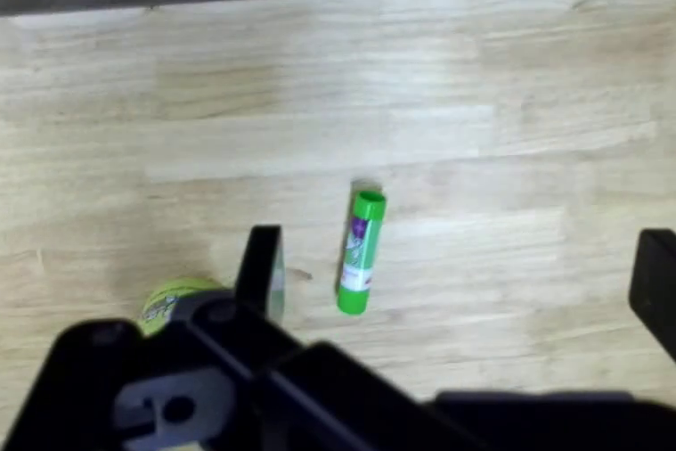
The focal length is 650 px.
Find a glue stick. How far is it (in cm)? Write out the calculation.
Location: (361, 255)
Edges: (348, 314), (372, 190)
Size in pixels = √((372 - 348)² + (314 - 190)²) = 126 px
Actual size ≈ 10.9 cm
Depth = focal length · actual size / size in pixels = 650 · 10.9 / 126 = 56.2 cm
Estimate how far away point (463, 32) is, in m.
0.491
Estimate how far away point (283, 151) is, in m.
0.518
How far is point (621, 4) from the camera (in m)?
0.489
